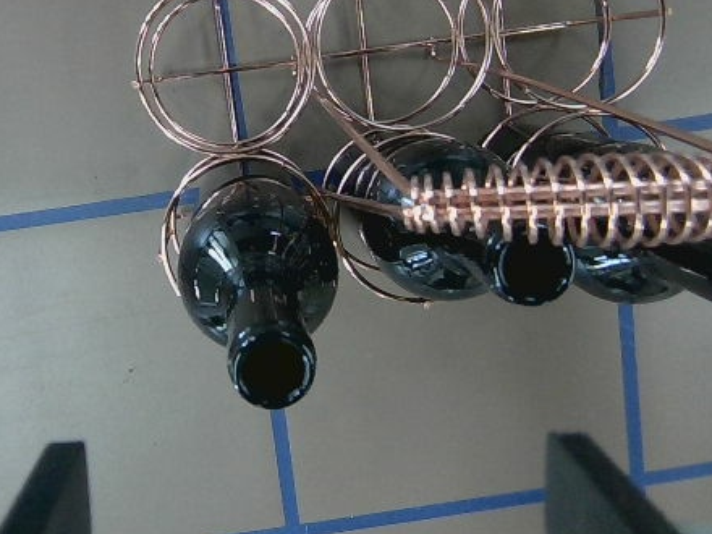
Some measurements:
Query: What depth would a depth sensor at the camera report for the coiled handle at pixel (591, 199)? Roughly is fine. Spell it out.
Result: One hundred sixty-three millimetres
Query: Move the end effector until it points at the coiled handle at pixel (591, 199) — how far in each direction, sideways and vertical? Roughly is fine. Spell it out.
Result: Right by sixty-one millimetres, up by fifty-two millimetres
